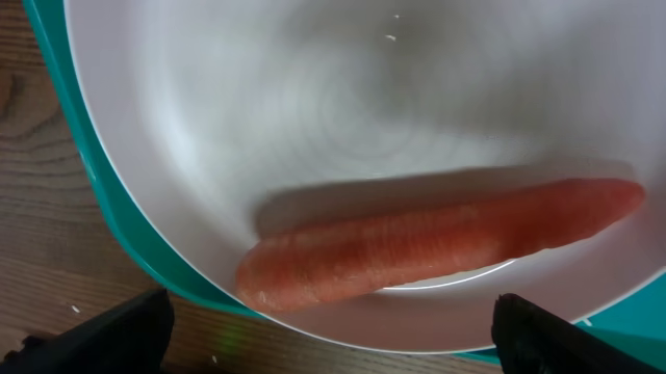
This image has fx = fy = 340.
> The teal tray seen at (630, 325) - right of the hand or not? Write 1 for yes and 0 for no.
1
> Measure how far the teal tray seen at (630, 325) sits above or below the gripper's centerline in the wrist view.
About 30 millimetres down.
